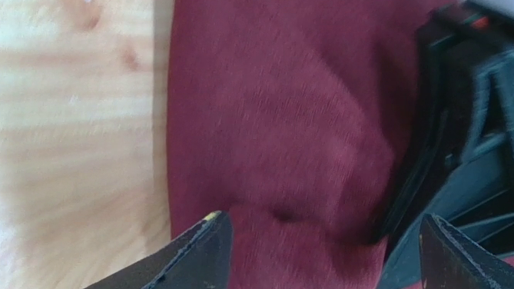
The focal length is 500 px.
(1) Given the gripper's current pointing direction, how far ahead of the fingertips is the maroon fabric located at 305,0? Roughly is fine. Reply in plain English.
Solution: Along the tool axis, the maroon fabric located at 305,0 sits beyond the tool tip by 5 in.
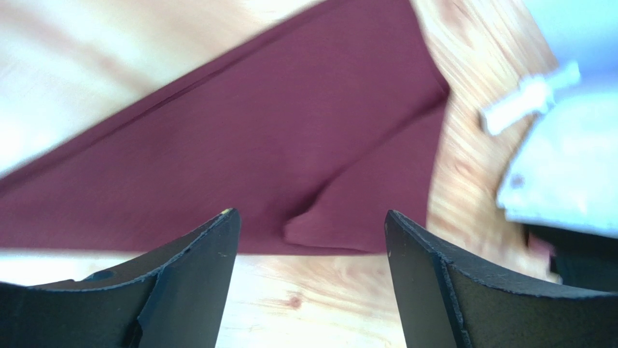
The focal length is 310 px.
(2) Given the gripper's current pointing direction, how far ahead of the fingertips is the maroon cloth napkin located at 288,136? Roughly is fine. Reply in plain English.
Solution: Along the tool axis, the maroon cloth napkin located at 288,136 sits beyond the tool tip by 6 in.
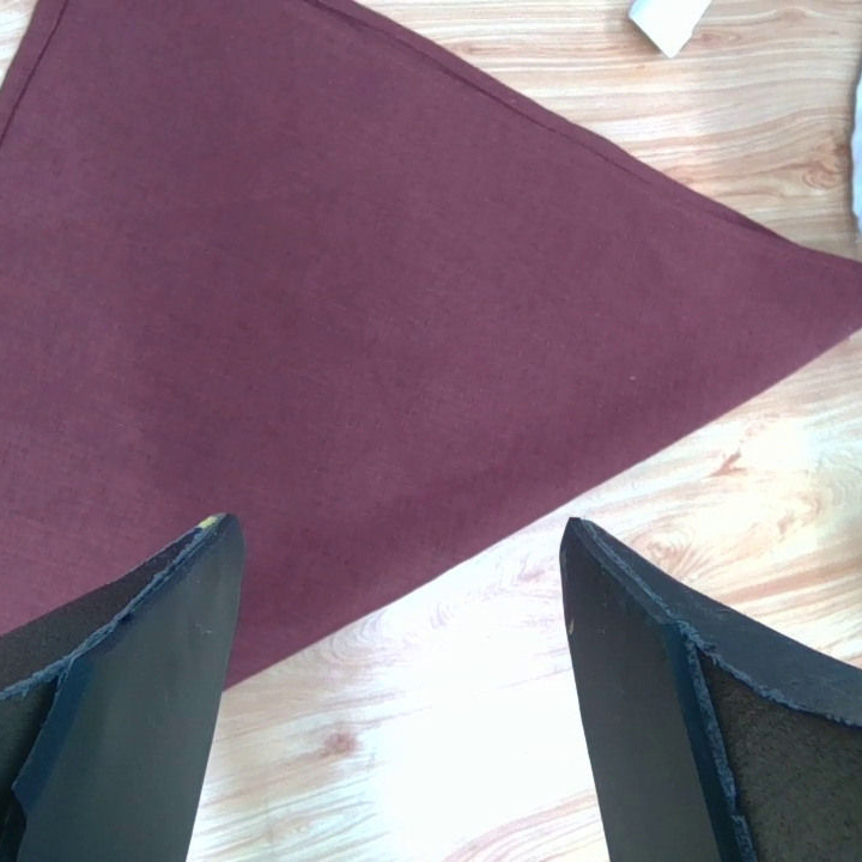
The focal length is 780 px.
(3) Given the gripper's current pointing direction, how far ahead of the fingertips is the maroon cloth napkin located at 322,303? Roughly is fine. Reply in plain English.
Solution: Along the tool axis, the maroon cloth napkin located at 322,303 sits beyond the tool tip by 8 in.
